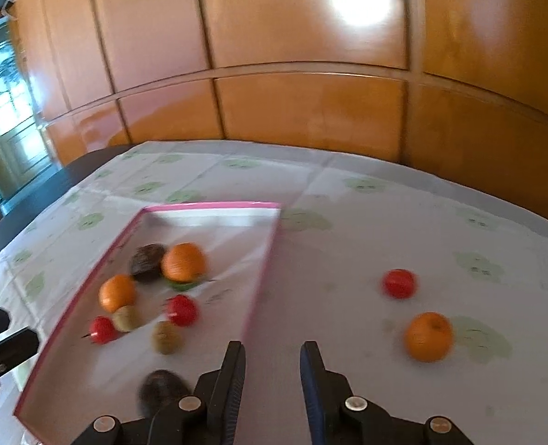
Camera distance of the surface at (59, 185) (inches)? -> 25.3 inches.
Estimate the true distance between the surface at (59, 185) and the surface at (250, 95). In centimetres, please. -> 58.5 centimetres.
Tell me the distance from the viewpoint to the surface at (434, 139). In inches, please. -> 16.0 inches.
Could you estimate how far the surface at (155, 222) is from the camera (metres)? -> 0.360 metres.
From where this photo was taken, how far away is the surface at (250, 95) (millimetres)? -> 532 millimetres.
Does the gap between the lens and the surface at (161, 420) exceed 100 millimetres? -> No.
